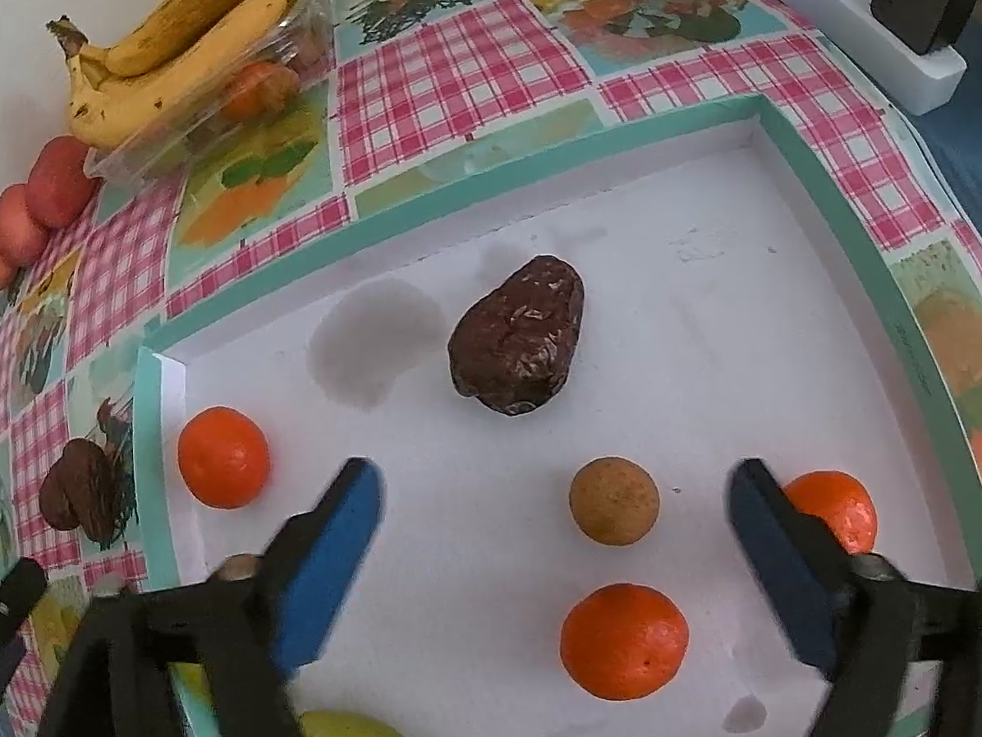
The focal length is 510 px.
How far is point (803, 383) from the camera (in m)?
0.159
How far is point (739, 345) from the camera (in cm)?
16.7
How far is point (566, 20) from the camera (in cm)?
24.3
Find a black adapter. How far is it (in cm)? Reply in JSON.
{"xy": [896, 11], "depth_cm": 17.2}
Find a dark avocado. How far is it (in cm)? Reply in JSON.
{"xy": [522, 336], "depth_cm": 14.8}
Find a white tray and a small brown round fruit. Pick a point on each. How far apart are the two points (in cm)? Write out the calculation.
White tray: at (798, 274), depth ≈ 17.2 cm
Small brown round fruit: at (612, 498), depth ≈ 13.6 cm
Difference in the image plane ≈ 10.1 cm
Depth difference = 17.2 - 13.6 = 3.6 cm
Total distance = sqrt(difference in the image plane^2 + depth difference^2) = sqrt(10.1^2 + 3.6^2) = 10.7 cm
